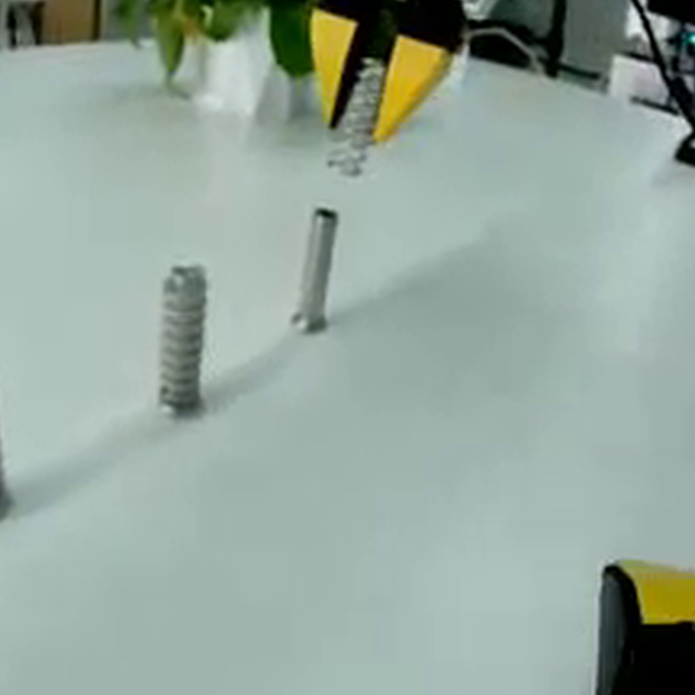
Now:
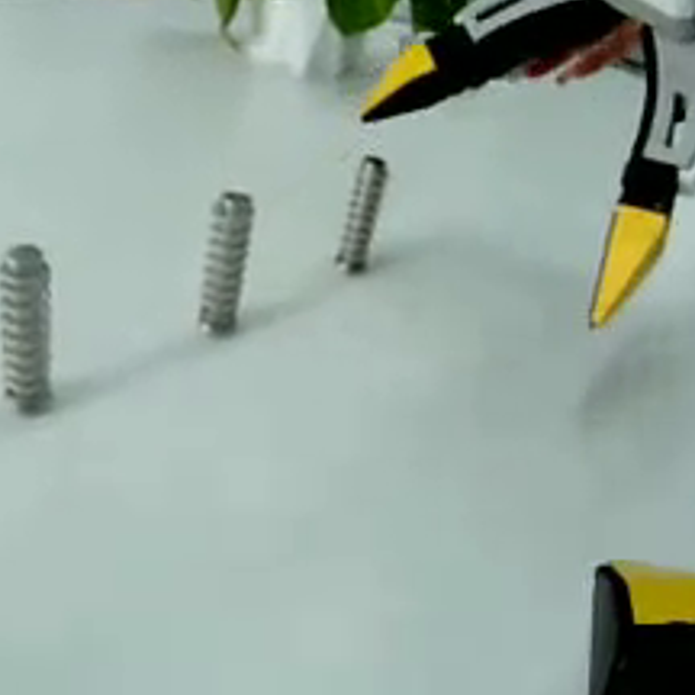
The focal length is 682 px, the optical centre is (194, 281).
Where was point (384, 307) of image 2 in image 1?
[348, 363]
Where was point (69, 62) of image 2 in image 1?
[15, 125]
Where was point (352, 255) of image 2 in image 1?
[310, 313]
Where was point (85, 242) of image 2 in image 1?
[36, 320]
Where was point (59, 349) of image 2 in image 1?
[10, 449]
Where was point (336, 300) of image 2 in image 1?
[298, 362]
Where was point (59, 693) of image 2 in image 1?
out of view
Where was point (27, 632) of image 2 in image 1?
out of view
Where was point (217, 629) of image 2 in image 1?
out of view
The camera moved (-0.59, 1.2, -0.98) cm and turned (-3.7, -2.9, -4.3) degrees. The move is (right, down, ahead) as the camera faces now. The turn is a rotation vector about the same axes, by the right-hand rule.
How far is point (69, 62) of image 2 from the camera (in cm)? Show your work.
Match in image 1: (15, 125)
Lens distortion: too large to triangulate
Depth: about 67.9 cm
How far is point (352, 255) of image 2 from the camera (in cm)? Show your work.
Match in image 1: (310, 313)
Lens distortion: small
Corrected for the turn = (310, 313) rotated by (3.7, 2.9, 4.3) degrees = (345, 279)
Parallax in y = 279 - 255 = 24 px
Pixels from centre = 279 - 281 = -2 px
Depth = (focal length * move down - pixels from centre * move ahead) / parallax = (682 * 1.2 - (-2) * (-0.98)) / 24 = (818.4 - 1.96) / 24 = 816.44 / 24 = 34.0 cm
